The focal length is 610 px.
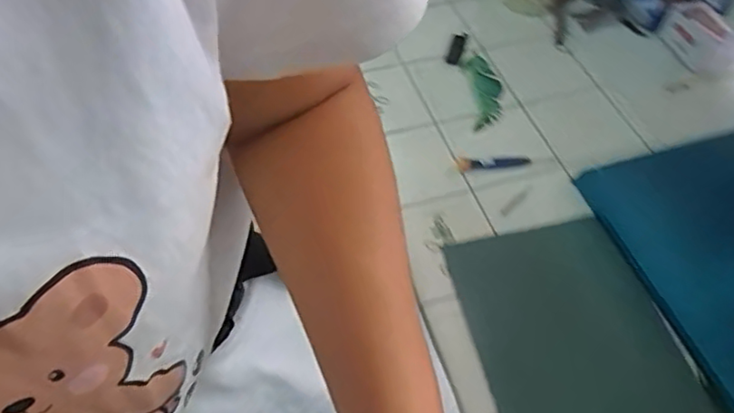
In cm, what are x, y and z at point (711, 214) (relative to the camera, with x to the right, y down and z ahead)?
(38.3, 0.8, 64.8)

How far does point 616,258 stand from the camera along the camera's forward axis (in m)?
0.628

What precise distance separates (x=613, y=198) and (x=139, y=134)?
0.590 meters

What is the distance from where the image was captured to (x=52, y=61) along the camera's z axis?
17.0 cm

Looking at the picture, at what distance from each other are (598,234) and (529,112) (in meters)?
0.196

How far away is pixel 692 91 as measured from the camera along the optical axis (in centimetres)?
78.3

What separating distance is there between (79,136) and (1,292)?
0.048m

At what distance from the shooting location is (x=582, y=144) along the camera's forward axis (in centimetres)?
72.5

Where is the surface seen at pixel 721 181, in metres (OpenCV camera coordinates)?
(0.413, -0.029, 0.675)

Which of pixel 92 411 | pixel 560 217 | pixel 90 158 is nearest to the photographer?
pixel 90 158

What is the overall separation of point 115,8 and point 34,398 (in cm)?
12.7

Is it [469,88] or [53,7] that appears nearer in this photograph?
[53,7]

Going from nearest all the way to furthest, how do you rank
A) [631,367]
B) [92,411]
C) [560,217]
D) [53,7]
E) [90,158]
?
1. [53,7]
2. [90,158]
3. [92,411]
4. [631,367]
5. [560,217]

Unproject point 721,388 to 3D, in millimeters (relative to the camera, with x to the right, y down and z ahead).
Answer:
(321, 164, 535)

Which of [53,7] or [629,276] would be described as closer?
[53,7]

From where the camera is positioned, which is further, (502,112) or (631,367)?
(502,112)

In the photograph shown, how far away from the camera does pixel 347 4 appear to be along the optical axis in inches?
9.34

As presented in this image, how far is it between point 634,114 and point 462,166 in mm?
253

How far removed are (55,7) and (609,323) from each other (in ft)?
1.825

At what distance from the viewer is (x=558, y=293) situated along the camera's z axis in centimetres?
61.0

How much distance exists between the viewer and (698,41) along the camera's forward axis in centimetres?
80.3

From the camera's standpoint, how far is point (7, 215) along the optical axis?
6.99 inches

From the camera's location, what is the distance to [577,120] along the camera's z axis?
0.759 m
